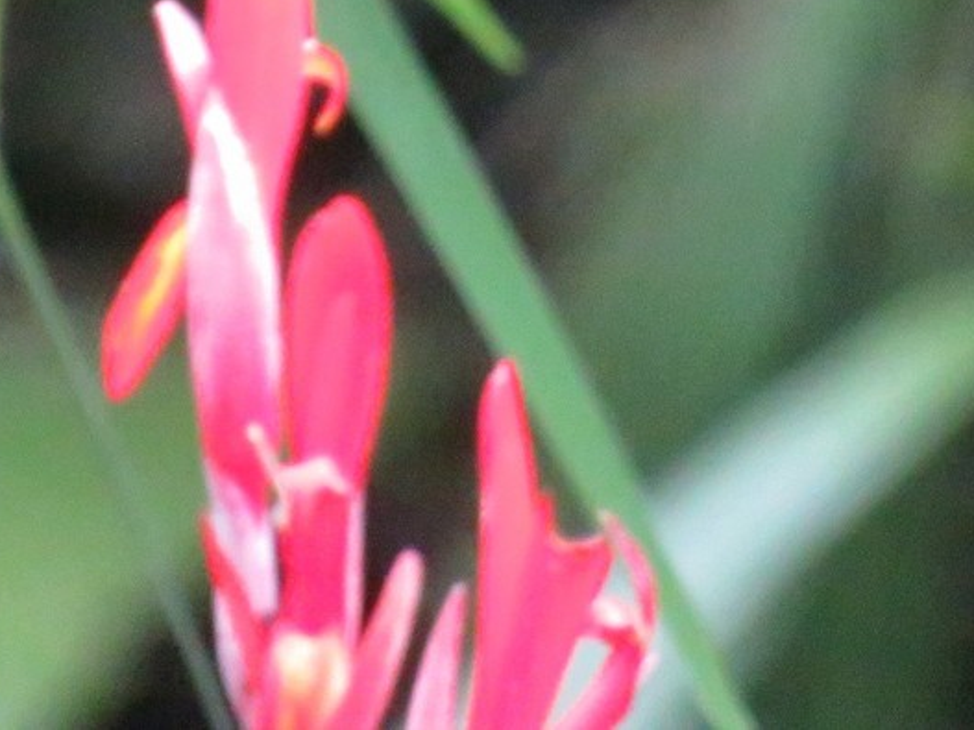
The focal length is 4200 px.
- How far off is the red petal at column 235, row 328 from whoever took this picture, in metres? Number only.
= 0.289
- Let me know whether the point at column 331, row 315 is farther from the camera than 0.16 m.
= Yes.
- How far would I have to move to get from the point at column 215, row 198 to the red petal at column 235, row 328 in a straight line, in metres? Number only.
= 0.009
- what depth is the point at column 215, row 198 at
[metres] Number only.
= 0.290
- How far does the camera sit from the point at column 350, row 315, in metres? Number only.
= 0.302
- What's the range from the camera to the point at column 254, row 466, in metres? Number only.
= 0.292
